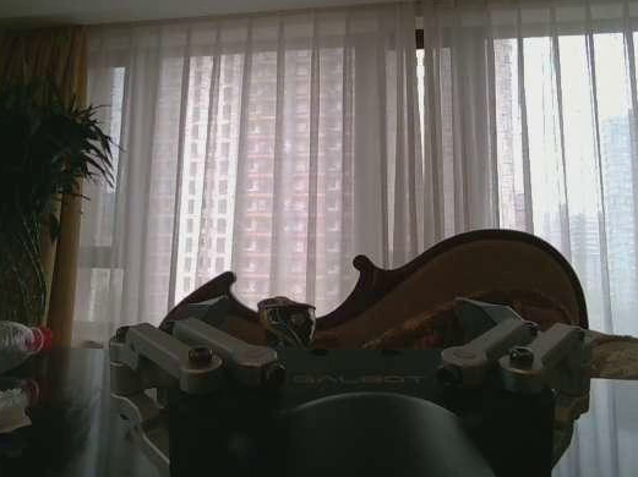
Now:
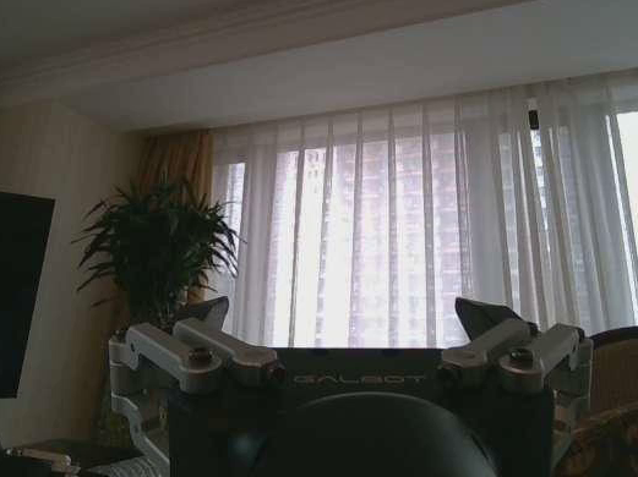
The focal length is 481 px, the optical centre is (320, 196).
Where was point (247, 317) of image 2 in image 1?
[129, 229]
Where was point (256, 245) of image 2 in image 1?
[138, 155]
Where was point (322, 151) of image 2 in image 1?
[210, 58]
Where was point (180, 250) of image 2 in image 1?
[46, 155]
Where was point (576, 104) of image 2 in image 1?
[459, 27]
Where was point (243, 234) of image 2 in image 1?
[123, 143]
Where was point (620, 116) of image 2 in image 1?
[496, 41]
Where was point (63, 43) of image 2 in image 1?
out of view
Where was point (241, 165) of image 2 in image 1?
[121, 70]
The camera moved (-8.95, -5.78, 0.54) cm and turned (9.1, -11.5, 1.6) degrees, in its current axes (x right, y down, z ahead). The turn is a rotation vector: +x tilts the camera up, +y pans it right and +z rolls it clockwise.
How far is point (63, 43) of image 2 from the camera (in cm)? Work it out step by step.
Match in image 1: out of view, so can't triangulate
Estimated depth ≈ 252.3 cm
